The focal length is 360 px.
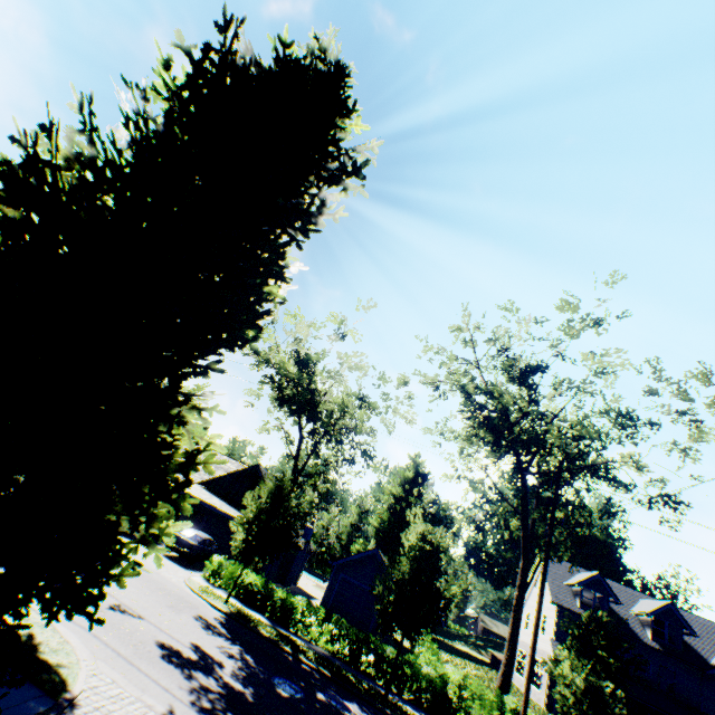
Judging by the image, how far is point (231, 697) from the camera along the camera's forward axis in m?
9.18

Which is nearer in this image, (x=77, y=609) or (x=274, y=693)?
(x=77, y=609)

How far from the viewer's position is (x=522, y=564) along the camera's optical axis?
70.4 feet

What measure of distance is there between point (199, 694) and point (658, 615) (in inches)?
1409

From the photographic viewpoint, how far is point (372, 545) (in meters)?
57.1

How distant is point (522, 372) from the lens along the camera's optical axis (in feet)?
66.9

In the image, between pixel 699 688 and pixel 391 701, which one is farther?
pixel 699 688

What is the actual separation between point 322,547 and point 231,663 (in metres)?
63.9

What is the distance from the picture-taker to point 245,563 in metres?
17.6

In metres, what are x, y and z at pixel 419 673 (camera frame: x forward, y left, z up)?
(16.55, -2.87, -14.61)

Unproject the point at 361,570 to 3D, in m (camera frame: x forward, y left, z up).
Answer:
(27.62, -0.30, -16.45)

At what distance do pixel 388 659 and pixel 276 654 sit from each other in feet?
20.0

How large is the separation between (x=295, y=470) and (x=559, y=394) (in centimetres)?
1656

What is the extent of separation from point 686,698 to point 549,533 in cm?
2361

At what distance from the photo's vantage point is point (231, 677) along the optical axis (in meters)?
10.2

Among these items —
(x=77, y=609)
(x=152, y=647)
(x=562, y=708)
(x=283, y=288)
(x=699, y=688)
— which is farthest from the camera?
(x=699, y=688)

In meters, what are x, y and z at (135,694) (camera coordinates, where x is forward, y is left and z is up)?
(7.46, 4.63, -7.03)

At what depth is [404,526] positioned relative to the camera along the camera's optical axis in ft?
187

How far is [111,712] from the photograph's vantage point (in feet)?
21.6

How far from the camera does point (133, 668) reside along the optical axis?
8320 millimetres

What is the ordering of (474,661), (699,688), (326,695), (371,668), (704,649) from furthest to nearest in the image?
(474,661), (704,649), (699,688), (371,668), (326,695)

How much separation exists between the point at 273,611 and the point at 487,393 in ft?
56.5

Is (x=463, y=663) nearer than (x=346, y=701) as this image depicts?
No
